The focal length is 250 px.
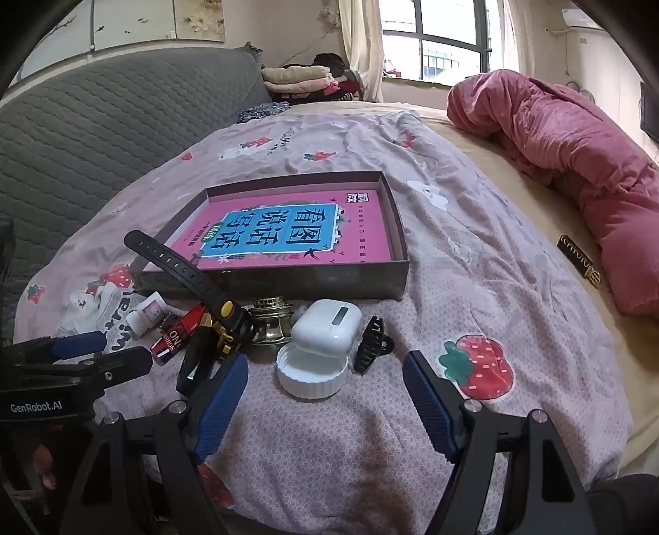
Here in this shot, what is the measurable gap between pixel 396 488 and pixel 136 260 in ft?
1.131

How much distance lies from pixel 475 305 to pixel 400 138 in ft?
1.910

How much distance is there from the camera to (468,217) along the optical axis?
1.023 feet

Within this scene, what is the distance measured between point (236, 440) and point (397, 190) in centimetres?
37.9

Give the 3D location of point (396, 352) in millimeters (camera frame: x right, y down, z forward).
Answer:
(53, 50, 186)

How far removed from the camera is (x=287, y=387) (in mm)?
165

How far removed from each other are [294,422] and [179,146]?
112.0cm

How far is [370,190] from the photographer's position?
14.39 inches

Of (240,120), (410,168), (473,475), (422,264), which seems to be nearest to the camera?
(473,475)

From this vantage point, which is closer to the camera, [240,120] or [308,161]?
[308,161]

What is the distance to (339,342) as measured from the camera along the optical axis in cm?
16.6

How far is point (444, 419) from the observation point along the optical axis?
67 mm

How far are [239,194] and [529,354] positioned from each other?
0.452 metres

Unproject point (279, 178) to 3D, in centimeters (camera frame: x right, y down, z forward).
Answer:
(-7.7, -17.7, 37.5)

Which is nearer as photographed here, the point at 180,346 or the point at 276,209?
the point at 180,346

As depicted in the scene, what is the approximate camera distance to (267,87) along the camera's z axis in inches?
56.31

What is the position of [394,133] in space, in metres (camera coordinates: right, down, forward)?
(0.197, -0.453, 0.624)

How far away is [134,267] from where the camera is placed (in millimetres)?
242

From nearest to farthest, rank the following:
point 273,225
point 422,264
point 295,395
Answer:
point 295,395 → point 422,264 → point 273,225

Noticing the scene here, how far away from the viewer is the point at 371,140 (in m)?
0.580

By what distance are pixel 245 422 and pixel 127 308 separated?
211mm

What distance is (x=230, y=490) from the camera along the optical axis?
4.69 inches
